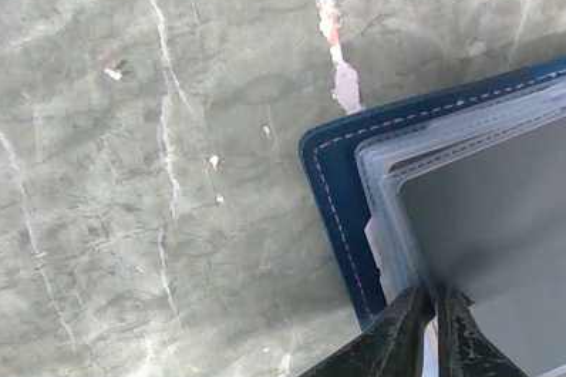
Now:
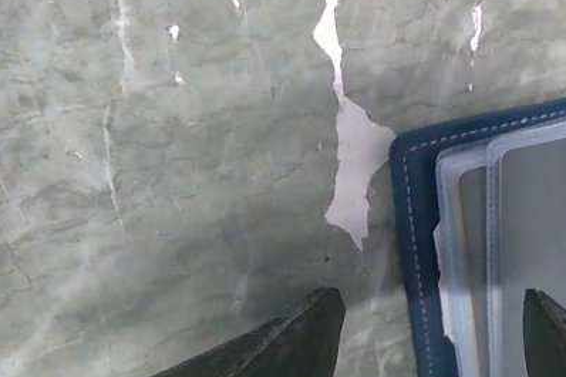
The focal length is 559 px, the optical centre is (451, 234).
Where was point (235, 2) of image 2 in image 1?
[266, 129]
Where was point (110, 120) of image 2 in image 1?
[163, 238]
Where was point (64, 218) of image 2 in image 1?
[130, 320]
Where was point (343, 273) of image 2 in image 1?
hidden
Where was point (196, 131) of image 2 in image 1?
[238, 240]
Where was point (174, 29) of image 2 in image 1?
[213, 158]
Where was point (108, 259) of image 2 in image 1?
[169, 349]
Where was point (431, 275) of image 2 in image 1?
moved
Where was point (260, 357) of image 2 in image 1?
on the gripper
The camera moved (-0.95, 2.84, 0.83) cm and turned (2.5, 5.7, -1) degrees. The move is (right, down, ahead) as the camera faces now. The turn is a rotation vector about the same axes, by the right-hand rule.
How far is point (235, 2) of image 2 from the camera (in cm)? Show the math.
Same point in image 1: (266, 129)
Lens distortion: small
Corrected for the turn = (266, 129) rotated by (-2.5, -5.7, 1) degrees = (205, 147)
Parallax in y = 147 - 2 = 145 px
Pixels from centre = 147 - 234 = -87 px
Depth = (focal length · move down - pixels from centre · move ahead) / parallax = (559 · 2.84 - (-87) · 0.83) / 145 = (1587.56 - (-72.21)) / 145 = 1659.77 / 145 = 11.4 cm
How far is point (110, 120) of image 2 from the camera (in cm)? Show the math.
Same point in image 1: (163, 238)
Lens distortion: small
Corrected for the turn = (163, 238) rotated by (-2.5, -5.7, 1) degrees = (88, 258)
Parallax in y = 258 - 120 = 138 px
Pixels from centre = 258 - 234 = 24 px
Depth = (focal length · move down - pixels from centre · move ahead) / parallax = (559 · 2.84 - 24 · 0.83) / 138 = (1587.56 - 19.92) / 138 = 1567.64 / 138 = 11.4 cm
